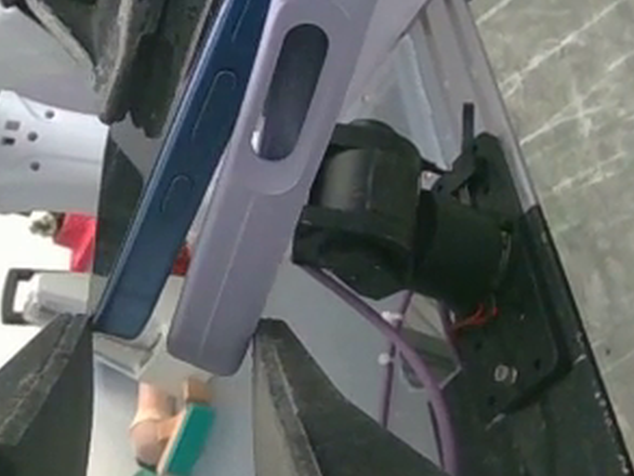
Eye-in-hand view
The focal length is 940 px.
pixel of the case: <336, 5>
